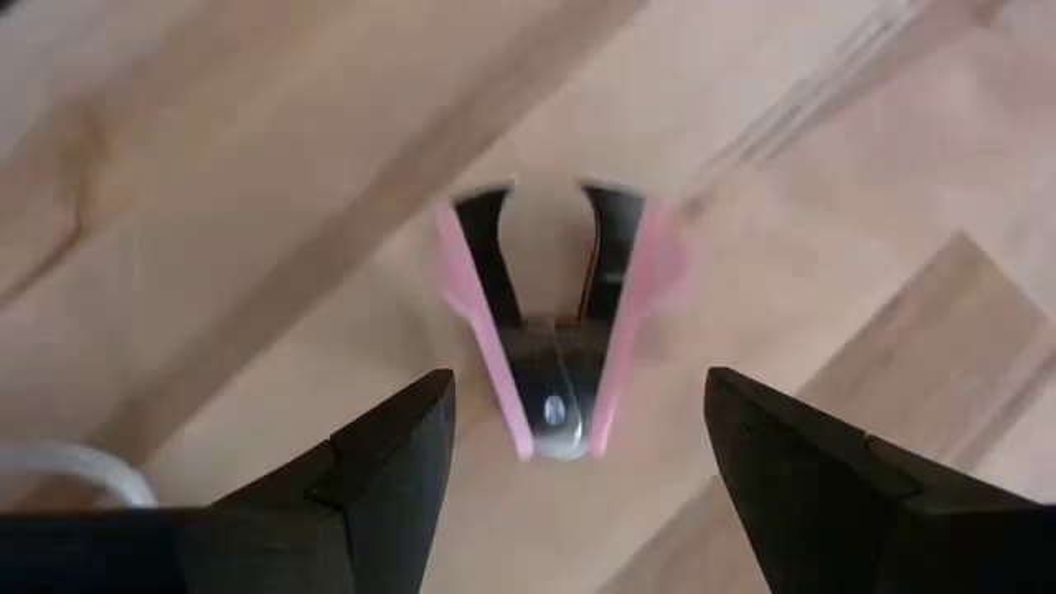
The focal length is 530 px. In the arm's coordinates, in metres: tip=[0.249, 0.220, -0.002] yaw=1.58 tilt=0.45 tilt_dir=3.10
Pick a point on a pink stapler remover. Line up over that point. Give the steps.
Pink stapler remover: pixel (558, 337)
Going straight down, the gripper lands at: (588, 385)
Offset right in the image ~ -0.006 m
Offset up in the image ~ 0.010 m
Image right, in the arm's axes = (cos(yaw), sin(yaw)) = (cos(1.58), sin(1.58)) = (-0.009, 1.000)
Image up, in the arm's axes = (-sin(yaw), cos(yaw)) = (-1.000, -0.009)
Move = offset right * image right + offset up * image up = -0.006 * (-0.009, 1.000) + 0.010 * (-1.000, -0.009) = (-0.010, -0.006) m
New position = tip + move = (0.249, 0.220) + (-0.010, -0.006) = (0.239, 0.214) m
Distance to move = sqrt((-0.010)**2 + (-0.006)**2) = 0.012 m
Lined up to begin with (within 0.02 m)? 0.012 < 0.02, so yes
